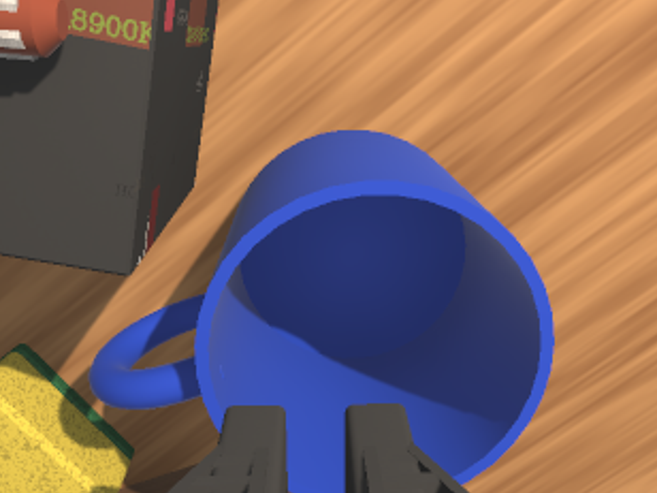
camera range to the mug at 355,312: 0.235 m.
the box at 7,124 depth estimate: 0.130 m.
camera range to the point at 523,287: 0.160 m.
the point at 596,348 depth estimate: 0.247 m.
the point at 414,43 distance to camera: 0.215 m.
the point at 299,218 depth: 0.225 m.
